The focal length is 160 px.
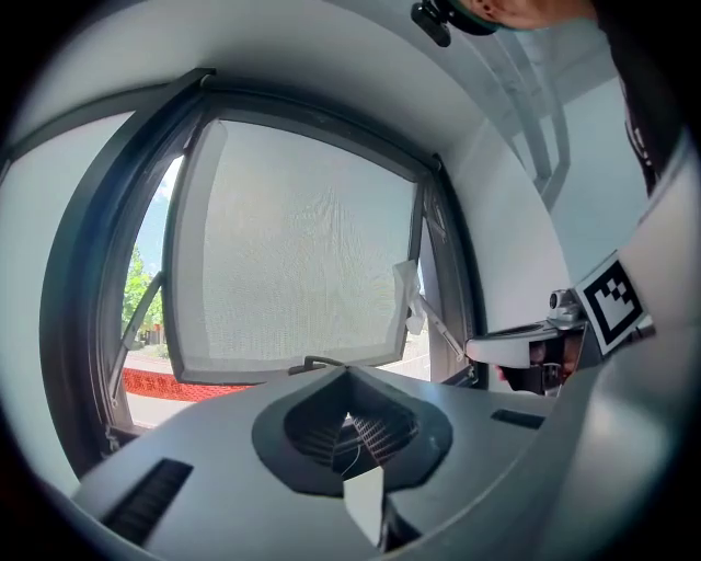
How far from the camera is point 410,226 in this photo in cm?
63.8

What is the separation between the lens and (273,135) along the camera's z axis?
0.374 metres

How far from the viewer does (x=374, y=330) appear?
0.604 meters

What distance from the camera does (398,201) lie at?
0.602 m

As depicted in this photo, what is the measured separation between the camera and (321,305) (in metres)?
0.503

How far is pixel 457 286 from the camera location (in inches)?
18.55

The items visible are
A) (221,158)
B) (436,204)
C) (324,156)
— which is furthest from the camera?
(436,204)

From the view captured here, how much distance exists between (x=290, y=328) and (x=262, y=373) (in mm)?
168

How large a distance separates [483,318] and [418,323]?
0.210 metres

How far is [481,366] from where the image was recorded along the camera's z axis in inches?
15.64

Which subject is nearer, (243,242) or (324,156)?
(243,242)

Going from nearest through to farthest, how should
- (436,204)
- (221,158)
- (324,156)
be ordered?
1. (221,158)
2. (324,156)
3. (436,204)

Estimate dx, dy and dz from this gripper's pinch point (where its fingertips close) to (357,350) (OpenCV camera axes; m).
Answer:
(0.015, 0.205, 0.470)

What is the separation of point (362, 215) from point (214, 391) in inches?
28.42

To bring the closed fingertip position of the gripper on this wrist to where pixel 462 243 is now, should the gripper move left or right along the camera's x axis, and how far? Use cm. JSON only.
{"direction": "right", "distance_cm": 36.8}

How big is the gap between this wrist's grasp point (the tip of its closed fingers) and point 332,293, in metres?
0.412

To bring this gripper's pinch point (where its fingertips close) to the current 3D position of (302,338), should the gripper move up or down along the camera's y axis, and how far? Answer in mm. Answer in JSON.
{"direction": "down", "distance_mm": 127}

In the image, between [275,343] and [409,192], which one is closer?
[275,343]

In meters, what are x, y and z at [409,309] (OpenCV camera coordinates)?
(0.219, 0.113, 0.602)

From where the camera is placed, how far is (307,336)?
19.32 inches

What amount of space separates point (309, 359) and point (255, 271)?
311mm

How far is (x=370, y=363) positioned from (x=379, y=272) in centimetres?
34.5

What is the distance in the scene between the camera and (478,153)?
1.418ft

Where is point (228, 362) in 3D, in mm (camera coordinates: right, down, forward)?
(-356, 239, 385)

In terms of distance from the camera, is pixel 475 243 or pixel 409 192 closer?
pixel 475 243

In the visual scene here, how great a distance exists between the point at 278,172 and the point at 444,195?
571 millimetres

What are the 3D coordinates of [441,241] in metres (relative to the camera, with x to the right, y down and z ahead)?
(0.325, -0.138, 0.543)
